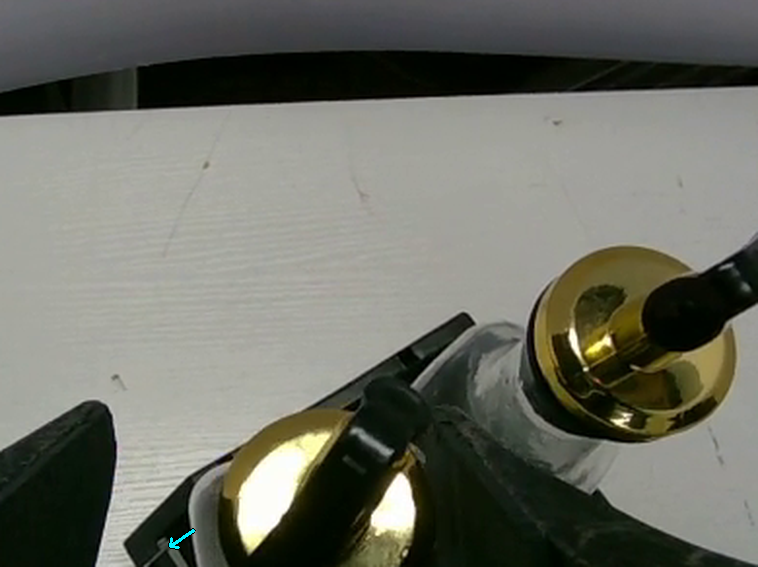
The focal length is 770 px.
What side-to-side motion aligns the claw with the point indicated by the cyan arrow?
It's 1.9 in left.
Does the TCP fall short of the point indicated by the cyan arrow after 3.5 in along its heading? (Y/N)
N
